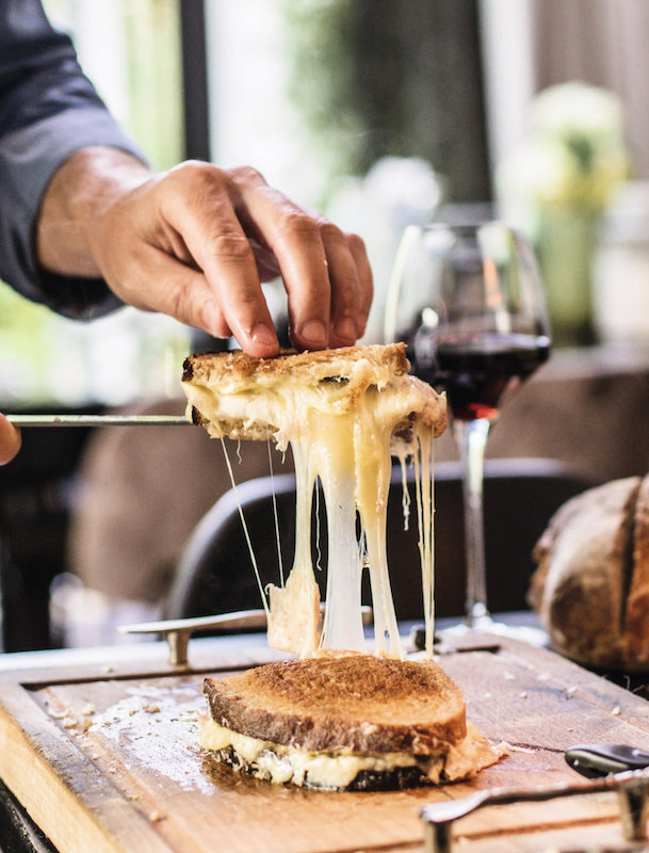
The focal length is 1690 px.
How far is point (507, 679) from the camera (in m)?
0.805
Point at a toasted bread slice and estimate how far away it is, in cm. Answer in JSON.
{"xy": [344, 724], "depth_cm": 65.6}
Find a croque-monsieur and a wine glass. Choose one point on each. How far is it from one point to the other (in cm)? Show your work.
Croque-monsieur: pixel (334, 668), depth ≈ 71.8 cm
Wine glass: pixel (468, 347), depth ≈ 89.1 cm
Offset in the image plane ≈ 16.1 cm
Depth offset = 89.1 - 71.8 = 17.3 cm
Total distance = √(offset in the image plane² + depth offset²) = √(16.1² + 17.3²) = 23.6 cm
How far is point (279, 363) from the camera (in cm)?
73.0
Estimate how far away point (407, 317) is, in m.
0.915
